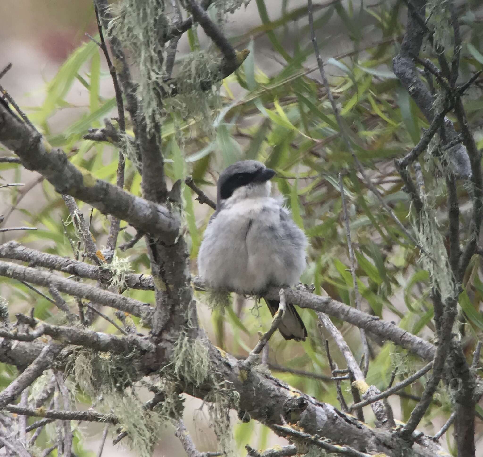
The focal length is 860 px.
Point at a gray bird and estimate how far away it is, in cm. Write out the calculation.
Position in the image: (253, 241)
Edge pixels: (231, 166), (283, 337)
Size in the image = √((283 − 231)² + (337 − 166)²) = 179 px
Real size ≈ 15.3 cm
Distance = focal length × real size / size in the image = 860 × 15.3 / 179 = 73.5 cm
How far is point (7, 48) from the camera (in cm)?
78.7
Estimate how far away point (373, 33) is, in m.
0.71
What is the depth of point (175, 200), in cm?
48.6
